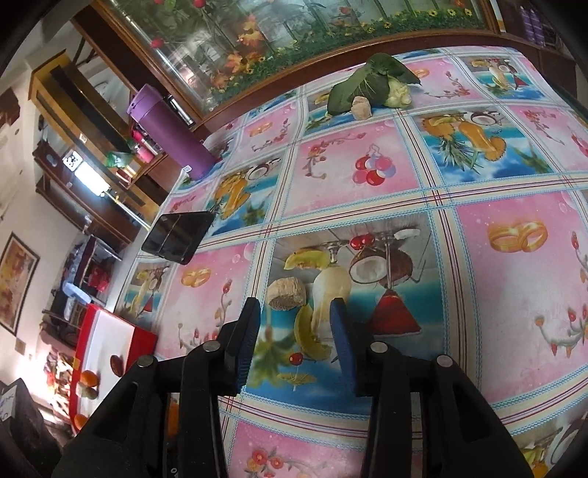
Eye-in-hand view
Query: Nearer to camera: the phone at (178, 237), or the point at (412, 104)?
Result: the point at (412, 104)
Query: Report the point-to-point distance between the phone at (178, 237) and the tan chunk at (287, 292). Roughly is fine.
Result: 21 centimetres
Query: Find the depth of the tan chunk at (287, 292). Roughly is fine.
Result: 14 centimetres
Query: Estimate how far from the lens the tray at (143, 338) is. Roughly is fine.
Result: 19 centimetres
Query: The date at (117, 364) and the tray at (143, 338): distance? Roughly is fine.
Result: 8 centimetres
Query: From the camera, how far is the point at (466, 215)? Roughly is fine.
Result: 12 centimetres
